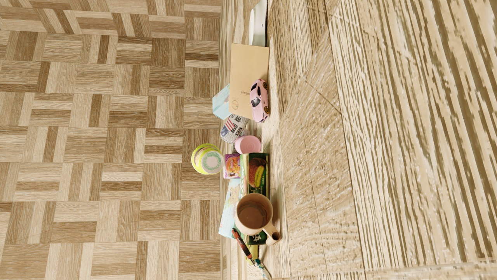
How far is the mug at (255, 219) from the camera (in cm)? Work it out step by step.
Edge pixels: (266, 196), (266, 244)
Actual span across the view: about 11.2 cm
Apparent span = 244 - 196 = 48 px
Focal length: about 360 px
Depth = focal length * actual span / apparent span = 360 * 11.2 / 48 = 84.0 cm
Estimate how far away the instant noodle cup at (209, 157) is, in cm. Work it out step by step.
Edge pixels: (190, 158), (223, 159)
Actual span across the view: about 11.3 cm
Apparent span = sqrt((223 - 190)^2 + (159 - 158)^2) = 33 px
Depth = focal length * actual span / apparent span = 360 * 11.3 / 33 = 123.3 cm
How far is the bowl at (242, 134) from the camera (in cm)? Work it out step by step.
Edge pixels: (247, 129), (232, 153)
Actual span across the view: about 10.4 cm
Apparent span = sqrt((247 - 232)^2 + (153 - 129)^2) = 28 px
Depth = focal length * actual span / apparent span = 360 * 10.4 / 28 = 133.7 cm
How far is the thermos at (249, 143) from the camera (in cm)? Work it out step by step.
Edge pixels: (234, 144), (261, 144)
Actual span across the view: about 8.7 cm
Apparent span = 261 - 234 = 27 px
Depth = focal length * actual span / apparent span = 360 * 8.7 / 27 = 116.0 cm
